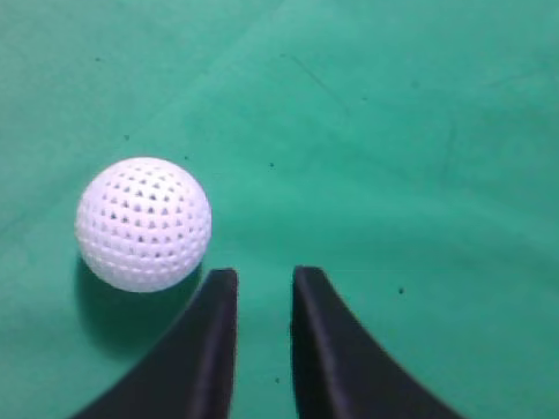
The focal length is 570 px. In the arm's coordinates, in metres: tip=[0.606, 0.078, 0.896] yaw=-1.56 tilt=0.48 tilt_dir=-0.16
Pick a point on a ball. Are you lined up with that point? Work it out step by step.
Ball: pixel (144, 215)
Where the gripper would land: (245, 275)
Gap right in the picture ≈ -0.030 m
Gap up in the picture ≈ 0.020 m
Picture right, in the arm's axes = (cos(yaw), sin(yaw)) = (cos(-1.56), sin(-1.56)) = (0.011, -1.000)
Picture up, in the arm's axes = (-sin(yaw), cos(yaw)) = (1.000, 0.011)
Move = gap right × picture right + gap up × picture up = -0.030 × (0.011, -1.000) + 0.020 × (1.000, 0.011) = (0.020, 0.030) m
Target = tip + move = (0.606, 0.078) + (0.020, 0.030) = (0.626, 0.108) m
Distance to move = √(0.020² + 0.030²) = 0.036 m
Lined up (within 0.02 m)? 0.036 ≥ 0.02, so no
